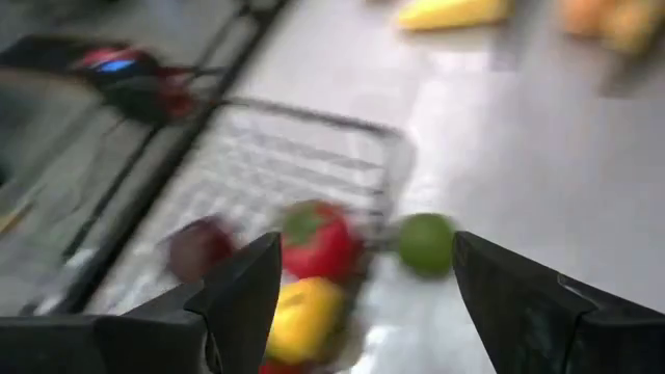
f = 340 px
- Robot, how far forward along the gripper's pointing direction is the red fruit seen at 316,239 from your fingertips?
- I'd say 118 mm.
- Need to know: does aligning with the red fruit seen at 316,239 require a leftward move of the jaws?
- yep
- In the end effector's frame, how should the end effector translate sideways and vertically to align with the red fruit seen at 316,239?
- You'd move 24 mm to the left and 60 mm down.
